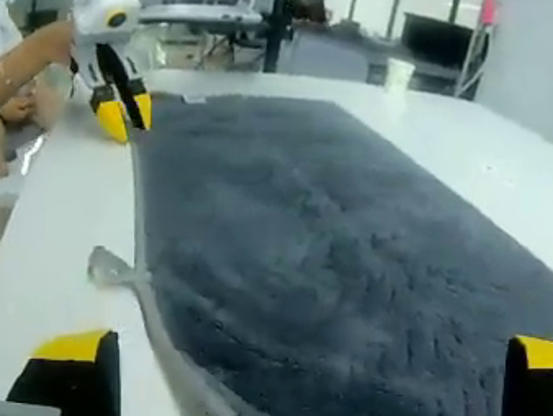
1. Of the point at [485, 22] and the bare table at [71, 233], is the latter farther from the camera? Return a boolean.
false
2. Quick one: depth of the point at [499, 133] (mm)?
Roughly 714 millimetres.
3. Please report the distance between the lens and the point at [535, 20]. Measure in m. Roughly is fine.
About 1.78 metres.
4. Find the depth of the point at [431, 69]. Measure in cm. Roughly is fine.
Around 245 centimetres.
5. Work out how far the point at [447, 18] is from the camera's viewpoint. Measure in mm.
About 3156 millimetres.
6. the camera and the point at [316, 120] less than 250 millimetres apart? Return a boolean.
false
